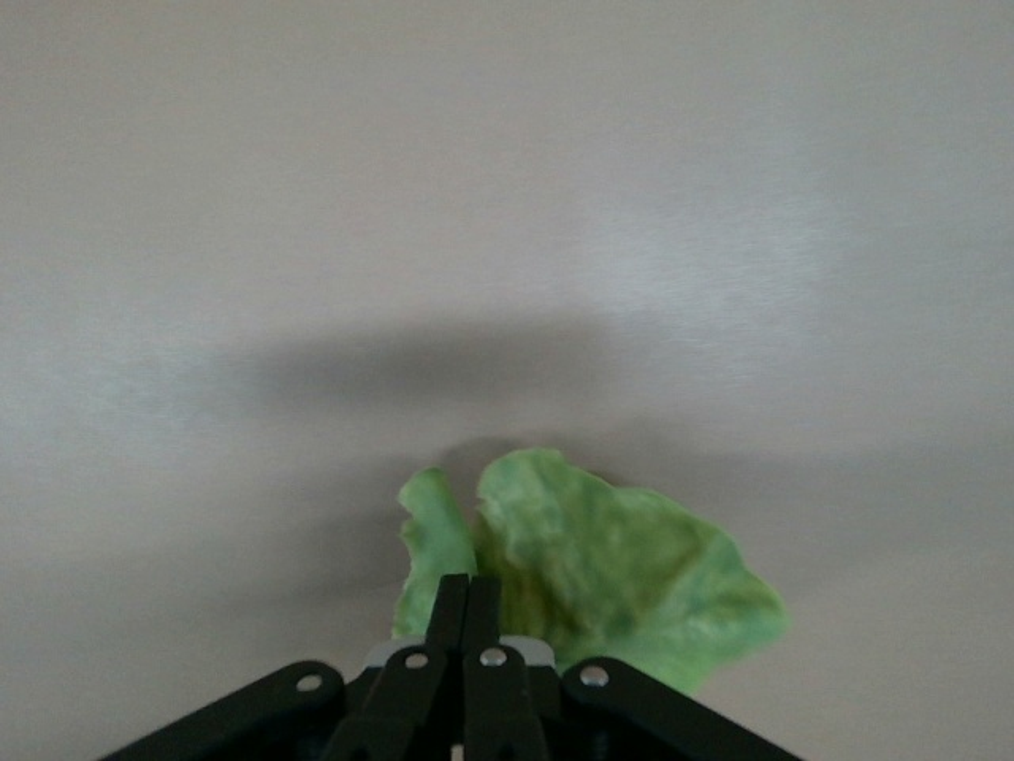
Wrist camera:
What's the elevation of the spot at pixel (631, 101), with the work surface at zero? 0.0 inches
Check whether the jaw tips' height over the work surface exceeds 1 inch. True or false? true
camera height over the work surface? 8.7 inches
